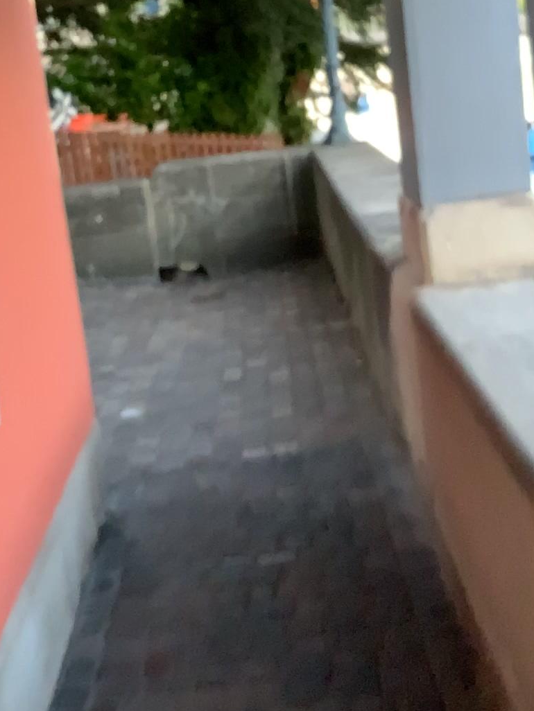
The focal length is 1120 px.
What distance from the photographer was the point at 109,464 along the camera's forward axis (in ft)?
13.4

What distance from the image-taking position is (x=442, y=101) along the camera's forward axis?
2988mm

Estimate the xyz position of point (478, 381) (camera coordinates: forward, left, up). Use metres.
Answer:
(2.27, -0.42, -0.05)

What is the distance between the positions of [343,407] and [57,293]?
1521 millimetres

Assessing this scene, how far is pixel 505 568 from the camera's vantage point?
206 centimetres

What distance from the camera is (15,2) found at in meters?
2.80

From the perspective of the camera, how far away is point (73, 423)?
3462 millimetres

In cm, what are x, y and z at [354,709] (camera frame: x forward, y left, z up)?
(250, -18, -75)

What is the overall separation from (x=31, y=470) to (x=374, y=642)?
0.93 metres

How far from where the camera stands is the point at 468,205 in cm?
308

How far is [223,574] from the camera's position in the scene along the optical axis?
3.16 metres

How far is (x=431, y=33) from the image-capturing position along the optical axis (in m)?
2.94

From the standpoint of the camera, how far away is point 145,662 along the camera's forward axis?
276 centimetres

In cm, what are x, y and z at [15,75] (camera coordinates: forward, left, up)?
(272, 63, 70)

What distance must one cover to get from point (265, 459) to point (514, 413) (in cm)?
196
